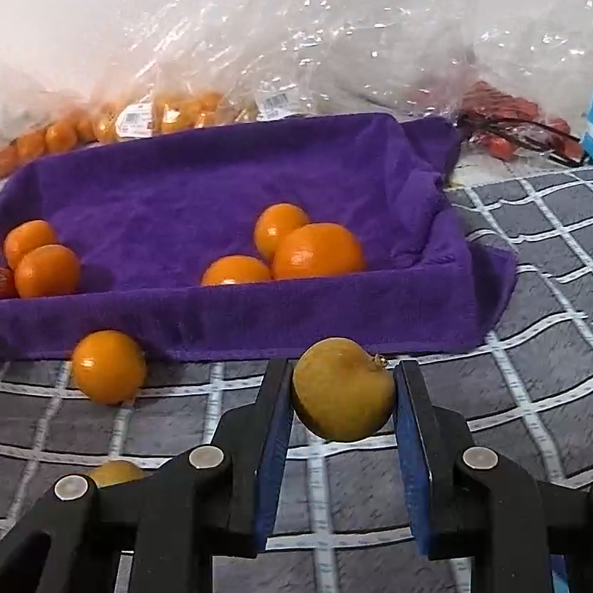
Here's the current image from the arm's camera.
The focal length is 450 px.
> Is the yellowish fruit at 344,388 too wide to grasp if the fingers open to 4.2 cm?
No
> Against the yellowish fruit at 344,388, is the mandarin at 312,251 farther from or nearer to the camera? Reply farther or closer.
Farther
> Which vertical direction in the frame gets the mandarin at 312,251 over to the yellowish fruit at 344,388?
Down
